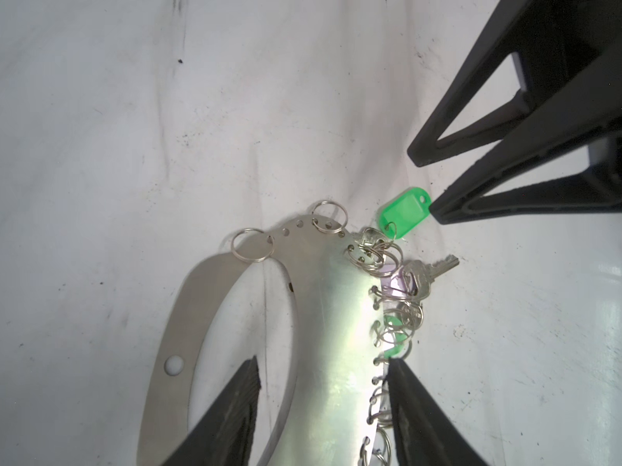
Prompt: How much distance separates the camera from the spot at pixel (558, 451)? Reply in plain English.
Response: 18.3 centimeters.

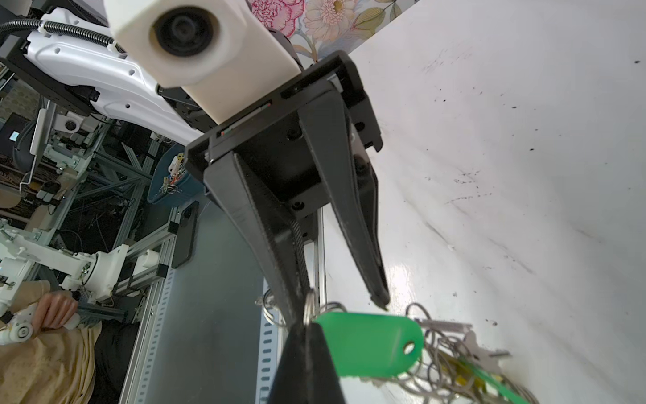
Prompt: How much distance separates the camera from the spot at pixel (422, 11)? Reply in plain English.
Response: 51.0 centimeters.

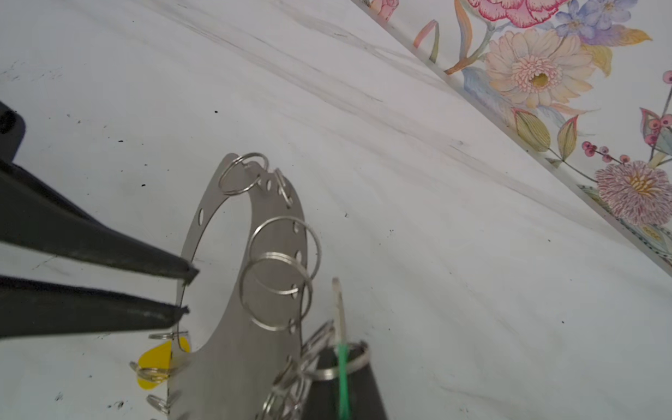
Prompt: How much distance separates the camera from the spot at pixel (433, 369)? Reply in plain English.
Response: 33.2 centimeters.

